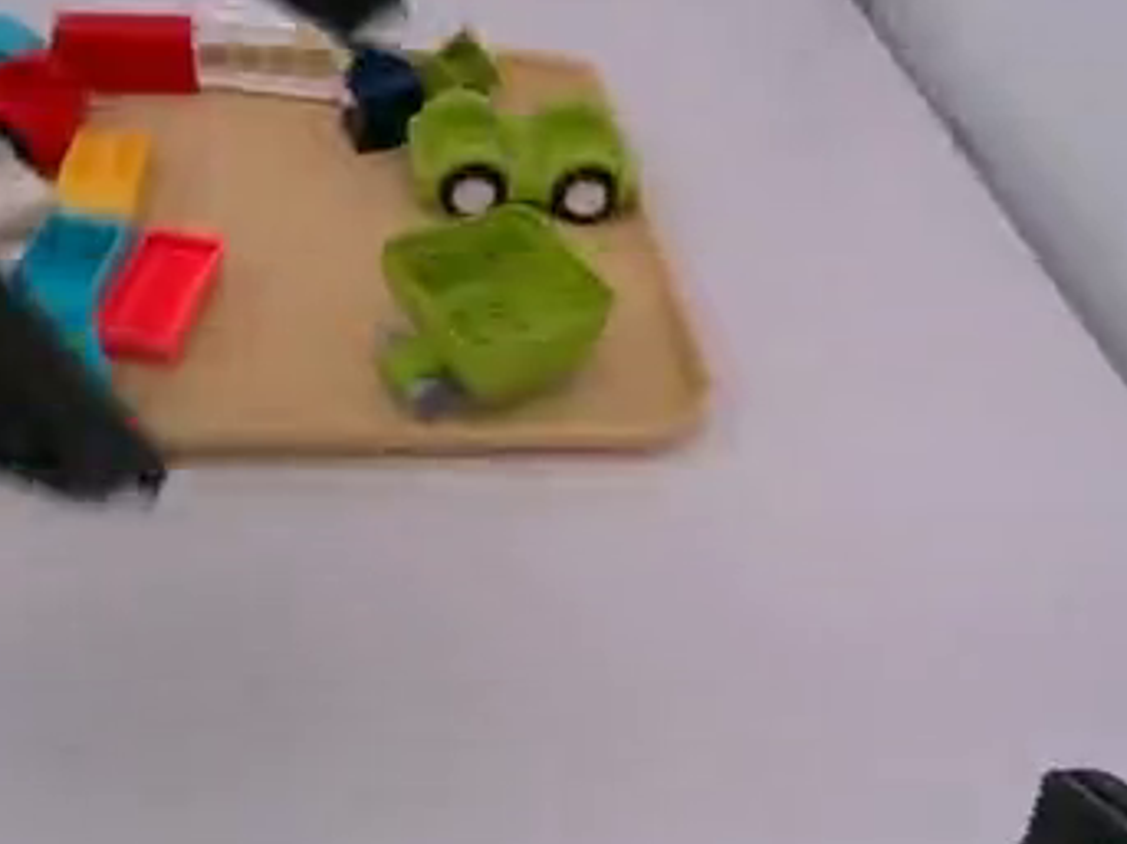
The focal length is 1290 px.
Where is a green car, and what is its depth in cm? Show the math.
Position in the image: (556, 159)
Opposite edges: (411, 150), (631, 161)
Span in the image = √((631 - 411)² + (161 - 150)²) = 220 px
Actual span ≈ 9.4 cm
Distance = focal length · actual span / span in the image = 1290 · 9.4 / 220 = 55.1 cm
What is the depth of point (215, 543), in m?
0.418
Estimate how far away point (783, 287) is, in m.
0.540
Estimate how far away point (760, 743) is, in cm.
37.6
